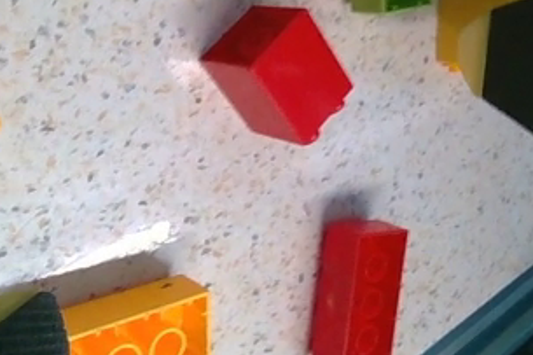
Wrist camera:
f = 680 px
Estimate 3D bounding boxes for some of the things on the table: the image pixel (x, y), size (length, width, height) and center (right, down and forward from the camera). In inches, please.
1. red toy brick: [276, 69]; [1.6, 1.3, 1.2]; [0.0, -1.5, 9.7] in

